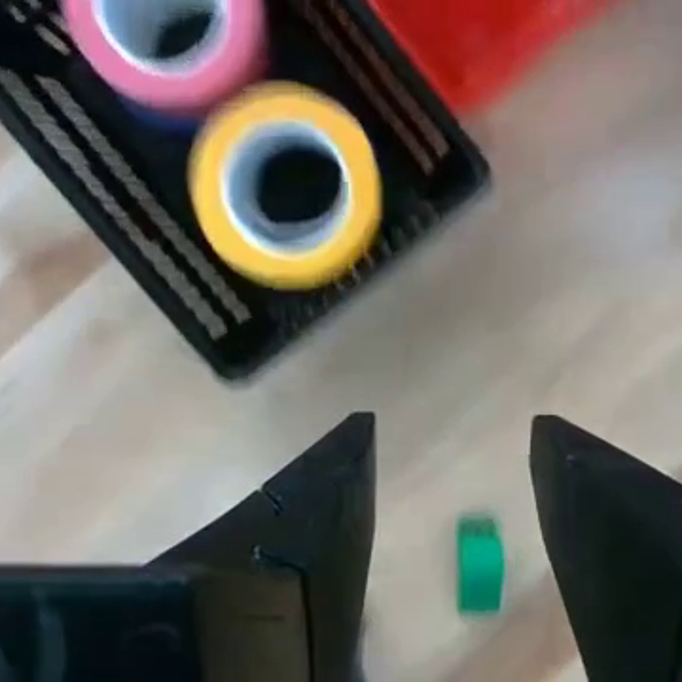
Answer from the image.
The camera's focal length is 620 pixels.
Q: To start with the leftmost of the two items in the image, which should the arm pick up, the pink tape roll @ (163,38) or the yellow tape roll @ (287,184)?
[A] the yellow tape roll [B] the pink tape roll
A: [B] the pink tape roll
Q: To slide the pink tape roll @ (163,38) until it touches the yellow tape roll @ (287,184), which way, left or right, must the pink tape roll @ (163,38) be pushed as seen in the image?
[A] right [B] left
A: [A] right
